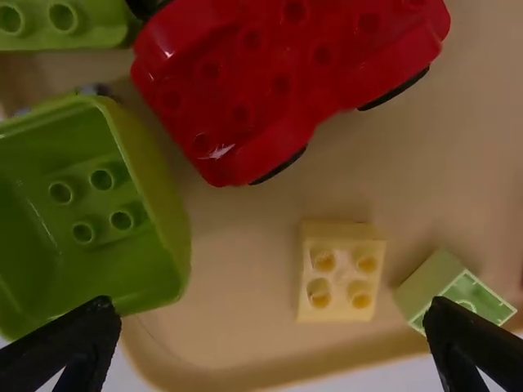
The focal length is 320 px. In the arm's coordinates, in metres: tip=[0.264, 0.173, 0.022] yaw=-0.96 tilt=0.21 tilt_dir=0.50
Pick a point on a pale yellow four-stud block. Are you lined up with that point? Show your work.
Pale yellow four-stud block: at (342, 273)
Spot straight below the gripper: (267, 246)
Gap right in the image ≈ 0.029 m
Gap up in the image ≈ -0.003 m
Image right, in the arm's axes = (cos(yaw), sin(yaw)) = (cos(-0.96), sin(-0.96)) = (0.574, -0.819)
Image up, in the arm's axes = (-sin(yaw), cos(yaw)) = (0.819, 0.574)
Move = gap right × image right + gap up × image up = 0.029 × (0.574, -0.819) + (-0.003) × (0.819, 0.574) = (0.014, -0.025) m
Goal = tip + move = (0.264, 0.173) + (0.014, -0.025) = (0.278, 0.148) m
Distance to move = √(0.014² + (-0.025)²) = 0.029 m
Lined up (within 0.02 m)? 0.029 ≥ 0.02, so no
